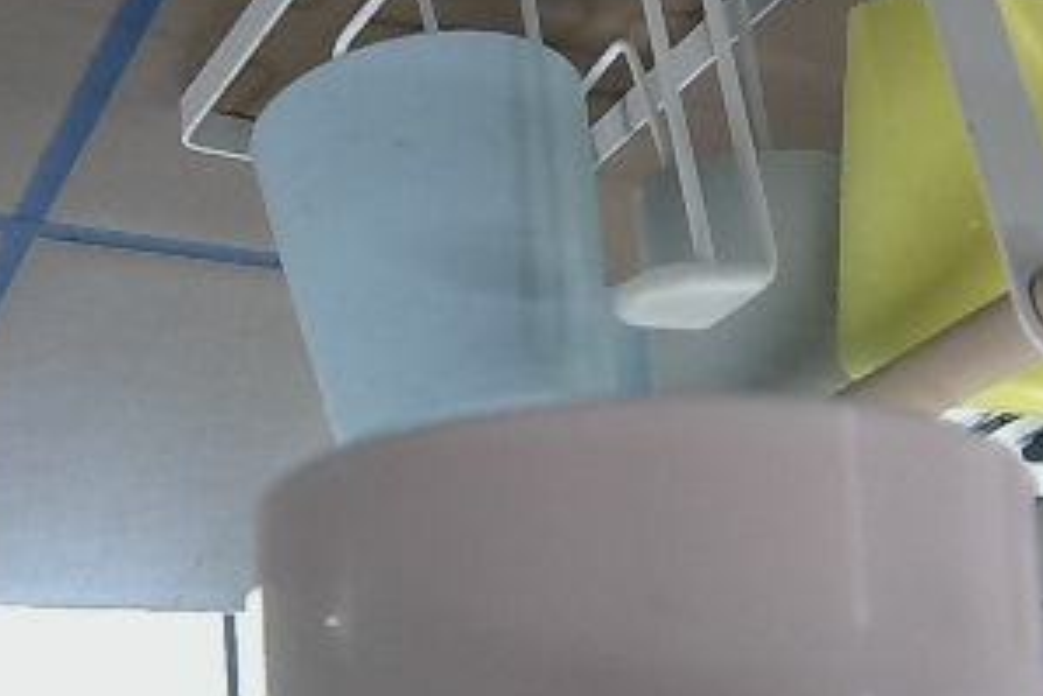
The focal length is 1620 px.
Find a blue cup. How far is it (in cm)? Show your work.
Pixel: (425, 162)
Opposite edges: (284, 269), (597, 196)
Apparent size = √((597 − 284)² + (269 − 196)²) = 321 px
Real size ≈ 6.7 cm
Depth = focal length × real size ÷ apparent size = 1620 × 6.7 ÷ 321 = 33.8 cm
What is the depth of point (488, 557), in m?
0.113
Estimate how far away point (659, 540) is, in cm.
11.5
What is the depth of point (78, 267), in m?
0.562
